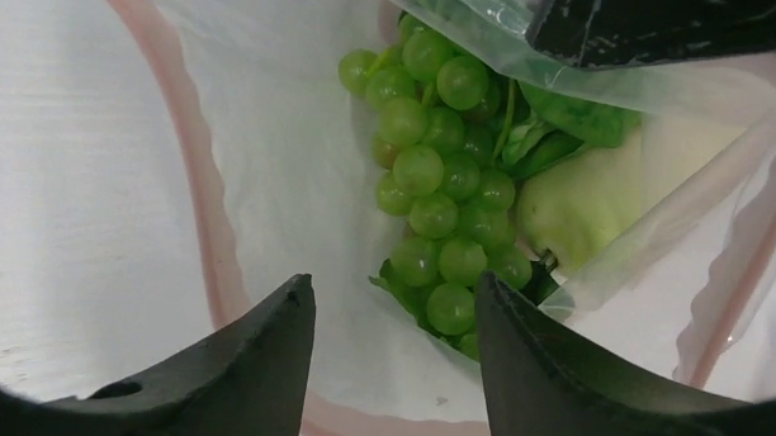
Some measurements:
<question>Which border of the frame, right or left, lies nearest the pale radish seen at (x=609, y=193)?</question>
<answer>right</answer>
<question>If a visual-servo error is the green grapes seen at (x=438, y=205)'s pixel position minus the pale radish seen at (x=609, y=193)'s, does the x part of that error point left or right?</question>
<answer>left</answer>
